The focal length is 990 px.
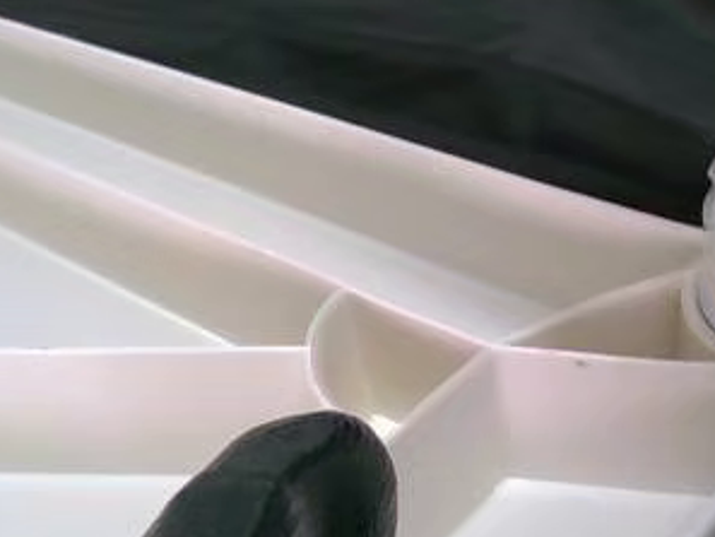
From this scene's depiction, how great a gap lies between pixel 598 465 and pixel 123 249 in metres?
0.136

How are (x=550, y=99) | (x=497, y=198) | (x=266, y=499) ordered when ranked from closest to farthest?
(x=266, y=499) < (x=497, y=198) < (x=550, y=99)

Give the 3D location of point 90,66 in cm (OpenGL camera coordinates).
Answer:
(-7.8, 5.9, -31.7)

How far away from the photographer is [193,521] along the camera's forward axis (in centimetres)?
7.4

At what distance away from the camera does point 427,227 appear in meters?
0.232

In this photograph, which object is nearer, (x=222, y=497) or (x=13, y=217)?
(x=222, y=497)

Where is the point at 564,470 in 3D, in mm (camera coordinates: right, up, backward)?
(35, -34, -161)

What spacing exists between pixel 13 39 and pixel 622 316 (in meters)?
0.250

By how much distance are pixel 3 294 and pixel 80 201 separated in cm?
2.9

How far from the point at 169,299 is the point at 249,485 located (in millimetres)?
163

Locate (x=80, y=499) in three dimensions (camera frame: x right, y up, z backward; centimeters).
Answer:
(-4.9, -4.2, -18.2)

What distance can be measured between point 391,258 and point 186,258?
4.7cm

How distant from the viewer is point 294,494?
0.078m

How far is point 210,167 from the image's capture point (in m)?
0.288

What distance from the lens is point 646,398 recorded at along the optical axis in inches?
6.00

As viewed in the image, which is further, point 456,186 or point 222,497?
point 456,186

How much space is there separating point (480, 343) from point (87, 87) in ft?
0.646

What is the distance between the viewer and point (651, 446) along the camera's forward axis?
153mm

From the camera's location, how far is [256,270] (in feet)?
0.703

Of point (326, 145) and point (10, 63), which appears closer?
point (326, 145)

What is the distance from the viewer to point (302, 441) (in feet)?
0.289

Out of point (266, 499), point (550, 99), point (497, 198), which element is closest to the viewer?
point (266, 499)

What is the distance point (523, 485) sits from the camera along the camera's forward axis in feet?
0.523
